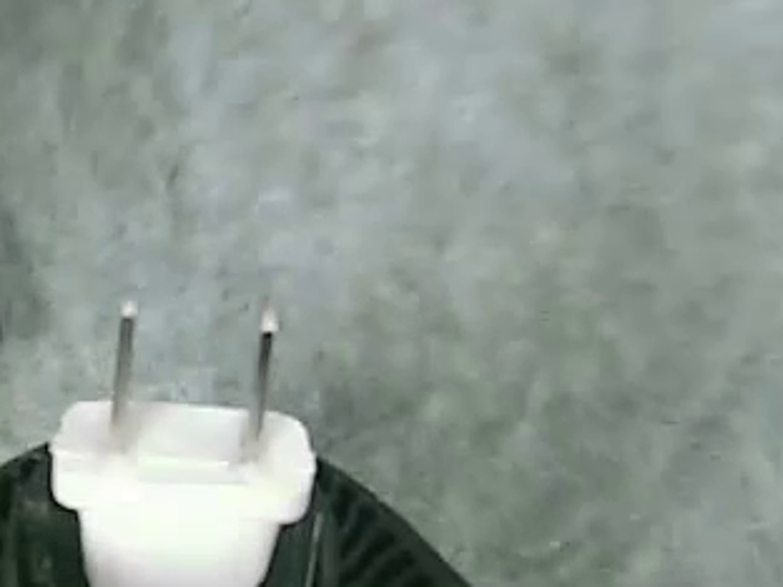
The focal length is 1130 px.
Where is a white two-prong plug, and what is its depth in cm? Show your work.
Position in the image: (181, 490)
Endpoints: (84, 546), (313, 479)
Size in pixels = √((313 − 84)² + (546 − 479)²) = 239 px
Physical size ≈ 2.4 cm
Depth = focal length × physical size ÷ size in pixels = 1130 × 2.4 ÷ 239 = 11.3 cm
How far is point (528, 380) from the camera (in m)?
0.223
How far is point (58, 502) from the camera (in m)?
0.115
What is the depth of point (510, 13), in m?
0.210
